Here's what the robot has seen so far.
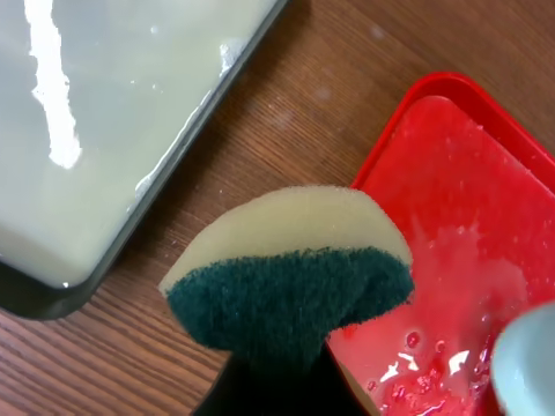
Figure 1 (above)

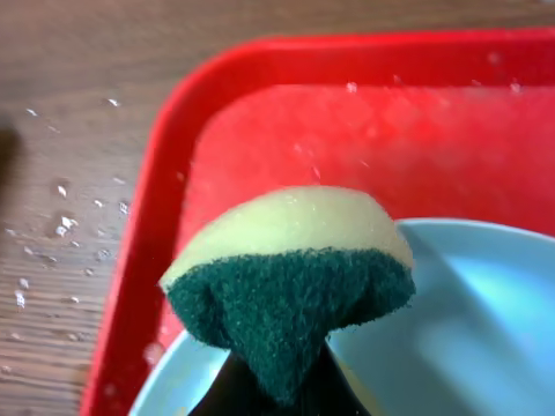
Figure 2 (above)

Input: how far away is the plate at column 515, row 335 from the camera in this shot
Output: 11.4 centimetres
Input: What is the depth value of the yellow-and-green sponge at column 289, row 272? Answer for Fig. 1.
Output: 6.6 centimetres
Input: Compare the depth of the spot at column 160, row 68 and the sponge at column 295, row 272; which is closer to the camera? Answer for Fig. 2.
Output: the sponge at column 295, row 272
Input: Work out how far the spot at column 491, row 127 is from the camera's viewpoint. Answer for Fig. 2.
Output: 14.1 centimetres
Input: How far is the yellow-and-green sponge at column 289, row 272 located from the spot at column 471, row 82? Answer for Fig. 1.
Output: 28.2 centimetres
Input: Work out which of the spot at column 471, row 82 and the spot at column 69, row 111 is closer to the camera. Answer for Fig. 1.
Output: the spot at column 69, row 111
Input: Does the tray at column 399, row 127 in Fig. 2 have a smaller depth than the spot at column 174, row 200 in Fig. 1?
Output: yes
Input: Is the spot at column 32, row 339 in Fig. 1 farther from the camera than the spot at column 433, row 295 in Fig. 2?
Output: yes
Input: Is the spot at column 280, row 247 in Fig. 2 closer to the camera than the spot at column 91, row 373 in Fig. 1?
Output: yes
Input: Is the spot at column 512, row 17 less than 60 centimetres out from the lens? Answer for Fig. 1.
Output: yes
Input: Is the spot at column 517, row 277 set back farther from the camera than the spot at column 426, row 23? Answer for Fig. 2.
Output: no
